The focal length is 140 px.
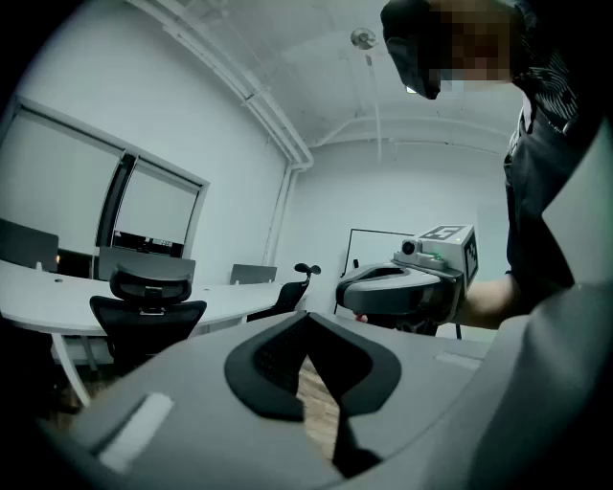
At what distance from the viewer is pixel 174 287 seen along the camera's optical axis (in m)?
0.46

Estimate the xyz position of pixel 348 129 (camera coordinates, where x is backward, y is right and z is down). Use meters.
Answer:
(-2.103, 0.734, -1.981)

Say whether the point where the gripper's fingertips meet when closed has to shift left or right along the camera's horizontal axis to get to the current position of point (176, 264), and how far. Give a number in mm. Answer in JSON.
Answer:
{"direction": "left", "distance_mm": 1129}

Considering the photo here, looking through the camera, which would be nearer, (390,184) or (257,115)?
(257,115)

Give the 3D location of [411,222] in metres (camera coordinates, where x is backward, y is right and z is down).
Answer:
(-1.794, 1.504, -0.285)

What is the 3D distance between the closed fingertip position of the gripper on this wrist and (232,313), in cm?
107.0

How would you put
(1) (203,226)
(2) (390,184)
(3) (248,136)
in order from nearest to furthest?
(1) (203,226) < (3) (248,136) < (2) (390,184)

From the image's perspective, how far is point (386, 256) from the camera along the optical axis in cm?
163.1

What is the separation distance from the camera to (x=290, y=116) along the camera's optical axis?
6.585 ft

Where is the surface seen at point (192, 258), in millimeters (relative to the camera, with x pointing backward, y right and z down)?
(-1194, -1103, 162)

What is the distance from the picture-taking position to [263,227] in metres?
2.10

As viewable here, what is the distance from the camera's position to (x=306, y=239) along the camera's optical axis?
229.3 cm

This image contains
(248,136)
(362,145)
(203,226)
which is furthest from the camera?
(362,145)

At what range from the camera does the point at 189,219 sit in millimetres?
1283

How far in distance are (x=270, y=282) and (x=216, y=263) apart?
907mm

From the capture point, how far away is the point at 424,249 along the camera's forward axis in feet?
0.50

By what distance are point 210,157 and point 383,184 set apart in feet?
7.73

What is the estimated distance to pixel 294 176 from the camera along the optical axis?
2.51 metres

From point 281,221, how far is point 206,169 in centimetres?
137.2

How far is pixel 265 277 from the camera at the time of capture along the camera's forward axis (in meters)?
2.04

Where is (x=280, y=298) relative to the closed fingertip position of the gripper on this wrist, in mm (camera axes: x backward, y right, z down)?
(-1222, -260, 487)

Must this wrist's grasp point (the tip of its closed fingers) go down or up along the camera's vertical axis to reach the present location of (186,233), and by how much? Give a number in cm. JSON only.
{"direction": "up", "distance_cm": 14.2}

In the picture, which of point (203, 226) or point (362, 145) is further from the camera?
point (362, 145)

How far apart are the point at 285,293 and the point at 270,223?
122.8 centimetres

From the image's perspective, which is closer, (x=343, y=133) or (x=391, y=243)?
(x=391, y=243)

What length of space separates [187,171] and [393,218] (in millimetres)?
2542

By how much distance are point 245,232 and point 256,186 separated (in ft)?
2.13
